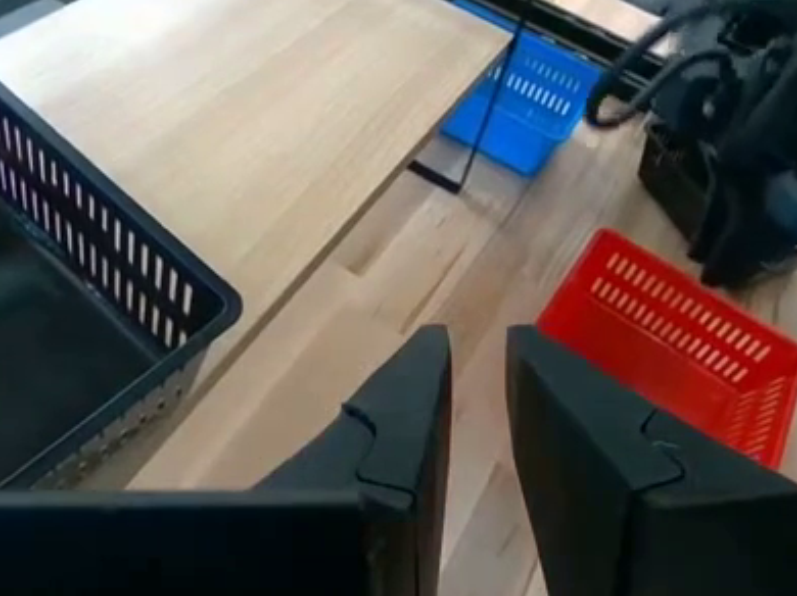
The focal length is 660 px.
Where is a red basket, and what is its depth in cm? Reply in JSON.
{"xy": [675, 341], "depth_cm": 46.7}
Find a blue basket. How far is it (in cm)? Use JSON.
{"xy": [552, 76], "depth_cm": 58.8}
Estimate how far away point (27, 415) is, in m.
0.219
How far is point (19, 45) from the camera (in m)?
0.320
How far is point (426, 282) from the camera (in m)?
0.466
